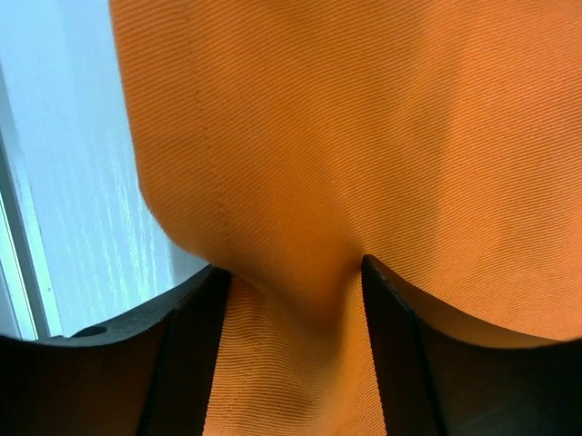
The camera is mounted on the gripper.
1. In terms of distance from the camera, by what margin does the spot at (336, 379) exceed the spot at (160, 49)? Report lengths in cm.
5.2cm
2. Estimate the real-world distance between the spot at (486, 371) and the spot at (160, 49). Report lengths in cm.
11.0cm
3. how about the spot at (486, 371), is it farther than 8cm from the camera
no
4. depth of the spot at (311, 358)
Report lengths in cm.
14.7cm
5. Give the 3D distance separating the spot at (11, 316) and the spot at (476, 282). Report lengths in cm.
20.8cm
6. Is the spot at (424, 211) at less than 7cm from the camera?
no
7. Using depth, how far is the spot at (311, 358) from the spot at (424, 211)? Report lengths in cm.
7.6cm
